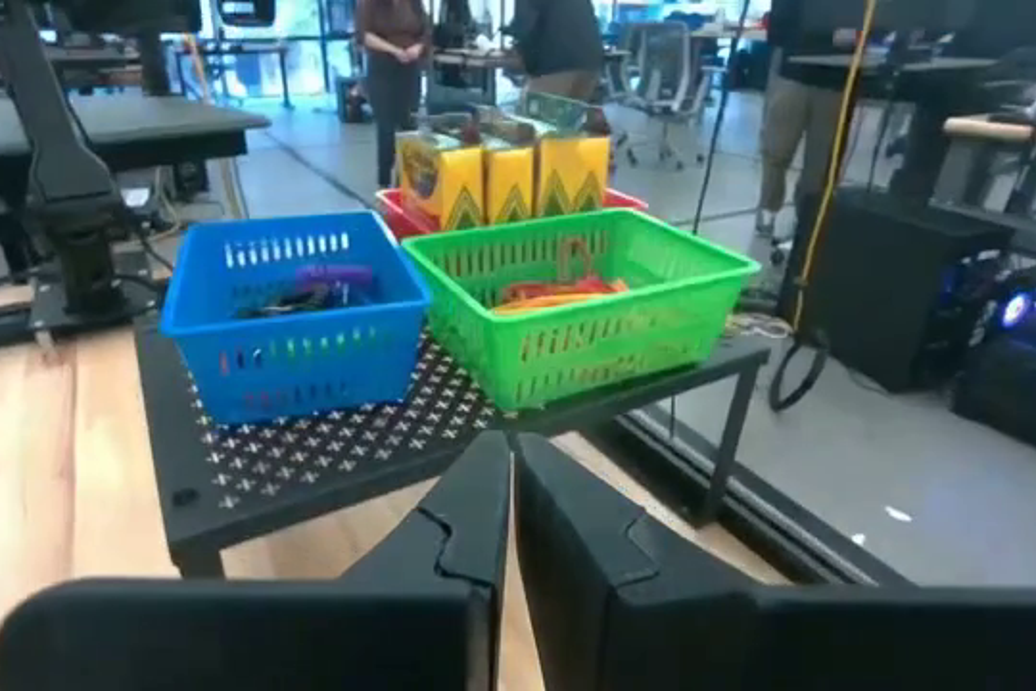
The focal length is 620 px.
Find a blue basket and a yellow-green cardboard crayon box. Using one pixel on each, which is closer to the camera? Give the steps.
Blue basket: pixel (304, 363), depth ~ 26.8 cm
Yellow-green cardboard crayon box: pixel (440, 164), depth ~ 35.6 cm
Depths: 26.8 < 35.6
Closer: blue basket
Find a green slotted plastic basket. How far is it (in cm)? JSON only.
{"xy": [538, 356], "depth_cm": 27.2}
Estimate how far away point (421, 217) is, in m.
0.398
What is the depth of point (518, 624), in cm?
35.1
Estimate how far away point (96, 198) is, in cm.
62.7
